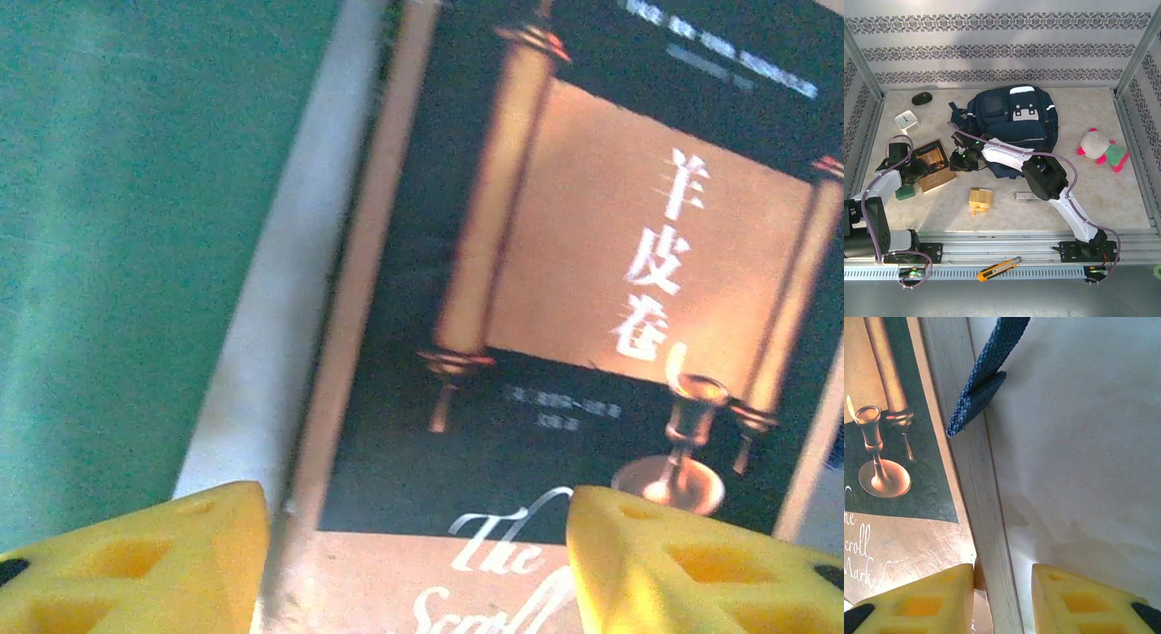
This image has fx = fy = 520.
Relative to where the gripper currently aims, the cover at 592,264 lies 3.9 cm to the right and 3.2 cm up.
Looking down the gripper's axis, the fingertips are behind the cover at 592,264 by 4.2 cm.
